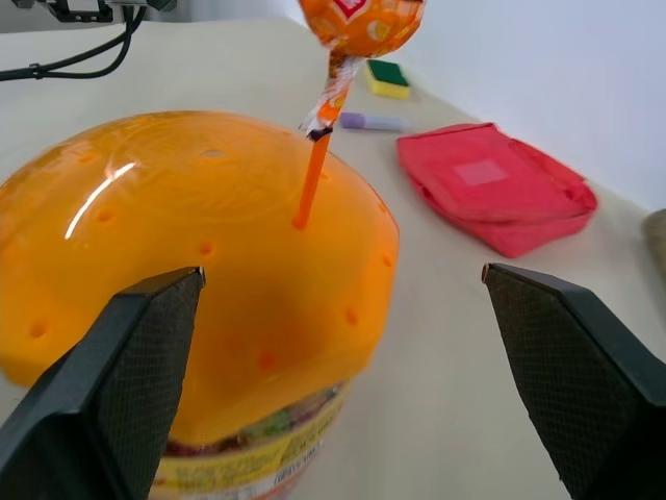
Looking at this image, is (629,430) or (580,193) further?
(580,193)

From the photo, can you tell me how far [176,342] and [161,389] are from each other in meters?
0.01

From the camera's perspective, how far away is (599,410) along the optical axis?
0.06m

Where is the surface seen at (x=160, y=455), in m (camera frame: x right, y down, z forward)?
(-0.030, 0.038, 0.074)

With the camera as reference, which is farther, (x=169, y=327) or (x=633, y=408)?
(x=169, y=327)

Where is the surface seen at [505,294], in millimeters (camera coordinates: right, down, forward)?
(42, 10, 95)

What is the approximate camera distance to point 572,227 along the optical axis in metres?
0.50

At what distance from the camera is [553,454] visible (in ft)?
0.24

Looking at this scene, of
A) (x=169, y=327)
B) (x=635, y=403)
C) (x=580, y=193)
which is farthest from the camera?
(x=580, y=193)

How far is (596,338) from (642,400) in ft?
0.04

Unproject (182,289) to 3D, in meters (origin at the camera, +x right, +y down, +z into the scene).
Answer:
(-0.031, 0.008, 0.088)

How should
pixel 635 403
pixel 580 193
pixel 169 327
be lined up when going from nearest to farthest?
pixel 635 403 < pixel 169 327 < pixel 580 193

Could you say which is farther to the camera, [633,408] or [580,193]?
[580,193]

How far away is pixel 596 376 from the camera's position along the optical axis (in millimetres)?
63

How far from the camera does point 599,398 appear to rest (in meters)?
0.06

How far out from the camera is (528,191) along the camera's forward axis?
52.1cm

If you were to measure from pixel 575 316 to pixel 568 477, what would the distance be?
28 mm

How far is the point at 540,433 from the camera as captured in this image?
7.8cm

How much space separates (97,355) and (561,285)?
0.08 metres

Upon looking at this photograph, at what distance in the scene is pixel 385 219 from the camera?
6.89 inches

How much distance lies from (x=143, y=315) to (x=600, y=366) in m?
0.07

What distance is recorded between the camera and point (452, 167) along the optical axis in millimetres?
540
